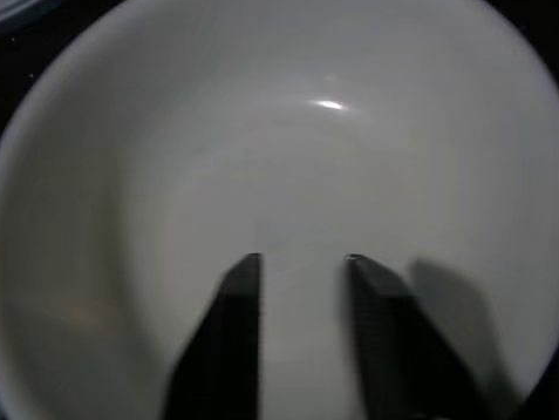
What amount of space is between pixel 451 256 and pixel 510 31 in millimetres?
59

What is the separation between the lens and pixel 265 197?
15.8 cm

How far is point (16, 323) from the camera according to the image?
0.123m

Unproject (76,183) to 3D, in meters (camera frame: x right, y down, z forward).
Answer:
(-0.066, -0.009, 0.150)

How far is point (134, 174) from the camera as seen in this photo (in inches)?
6.39

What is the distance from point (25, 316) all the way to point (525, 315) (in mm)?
124

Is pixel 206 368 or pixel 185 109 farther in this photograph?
pixel 185 109

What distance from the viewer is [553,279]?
0.319ft

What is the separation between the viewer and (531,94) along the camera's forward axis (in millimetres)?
111

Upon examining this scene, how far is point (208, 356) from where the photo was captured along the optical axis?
7.5 centimetres

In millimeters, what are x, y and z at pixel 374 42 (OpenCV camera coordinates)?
(29, -52, 146)

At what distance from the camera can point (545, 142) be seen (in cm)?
10.8

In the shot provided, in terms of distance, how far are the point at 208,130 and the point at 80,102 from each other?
44 millimetres

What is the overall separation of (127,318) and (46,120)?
0.066m

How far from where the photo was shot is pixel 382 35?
0.143 metres

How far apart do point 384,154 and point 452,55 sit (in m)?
0.037

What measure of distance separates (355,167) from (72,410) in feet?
0.350

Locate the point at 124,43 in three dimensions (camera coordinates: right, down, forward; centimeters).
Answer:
(-4.9, -5.3, 14.6)

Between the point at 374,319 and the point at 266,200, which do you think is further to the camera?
the point at 266,200

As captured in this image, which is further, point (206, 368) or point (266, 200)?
point (266, 200)

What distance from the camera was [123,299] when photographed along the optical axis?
5.90 inches
